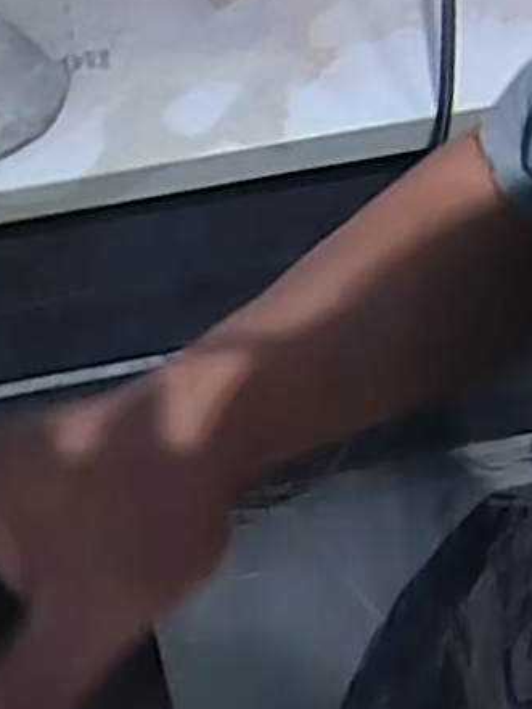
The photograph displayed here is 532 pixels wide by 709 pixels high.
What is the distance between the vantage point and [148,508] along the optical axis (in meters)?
0.298

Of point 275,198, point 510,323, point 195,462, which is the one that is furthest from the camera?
point 275,198

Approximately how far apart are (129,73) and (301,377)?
511 millimetres

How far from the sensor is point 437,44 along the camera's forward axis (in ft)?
2.578

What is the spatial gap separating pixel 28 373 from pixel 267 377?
77.8 cm

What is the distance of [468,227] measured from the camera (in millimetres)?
400

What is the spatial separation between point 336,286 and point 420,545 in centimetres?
115.4

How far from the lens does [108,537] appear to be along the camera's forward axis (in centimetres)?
29.1

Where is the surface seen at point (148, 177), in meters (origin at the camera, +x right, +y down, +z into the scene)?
(-0.084, -0.127, 0.797)

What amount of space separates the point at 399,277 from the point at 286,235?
569 millimetres

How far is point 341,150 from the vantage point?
0.811 m

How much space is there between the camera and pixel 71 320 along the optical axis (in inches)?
39.99

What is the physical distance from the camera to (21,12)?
2.734ft

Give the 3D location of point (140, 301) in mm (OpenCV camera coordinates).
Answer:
(-112, -48, 1005)

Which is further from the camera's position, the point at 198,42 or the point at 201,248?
the point at 201,248

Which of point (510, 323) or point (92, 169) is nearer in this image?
point (510, 323)

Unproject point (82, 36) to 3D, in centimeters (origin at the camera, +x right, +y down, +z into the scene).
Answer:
(-13.7, -23.7, 82.7)

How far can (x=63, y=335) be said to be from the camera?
104.1 cm

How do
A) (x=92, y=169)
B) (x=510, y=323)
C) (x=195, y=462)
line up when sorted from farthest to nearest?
(x=92, y=169), (x=510, y=323), (x=195, y=462)

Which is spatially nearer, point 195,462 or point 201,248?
point 195,462

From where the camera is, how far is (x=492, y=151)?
0.419 m

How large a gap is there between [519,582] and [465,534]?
8.84 inches

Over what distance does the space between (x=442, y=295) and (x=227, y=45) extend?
480 millimetres
